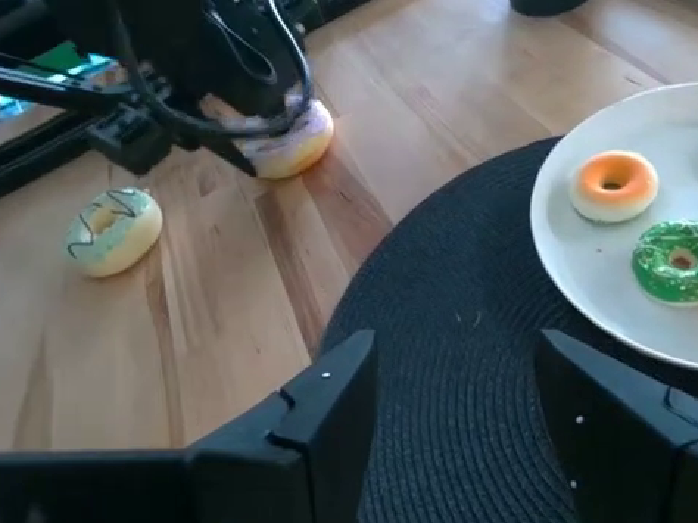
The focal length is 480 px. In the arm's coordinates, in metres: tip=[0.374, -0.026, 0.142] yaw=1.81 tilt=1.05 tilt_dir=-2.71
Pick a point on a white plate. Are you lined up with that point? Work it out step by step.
White plate: at (558, 251)
Where the gripper would land if lowered vertically: (540, 494)
Gap right in the picture ≈ 0.032 m
Gap up in the picture ≈ 0.130 m
Picture right, in the arm's axes = (cos(yaw), sin(yaw)) = (cos(1.81), sin(1.81)) = (-0.237, 0.972)
Picture up, in the arm's axes = (-sin(yaw), cos(yaw)) = (-0.972, -0.237)
Move = gap right × picture right + gap up × picture up = 0.032 × (-0.237, 0.972) + 0.130 × (-0.972, -0.237) = (-0.134, 0.000) m
Goal = tip + move = (0.374, -0.026) + (-0.134, 0.000) = (0.240, -0.026) m
Length of the move = √((-0.134)² + 0.000²) = 0.134 m
Lined up (within 0.02 m)? 0.134 ≥ 0.02, so no
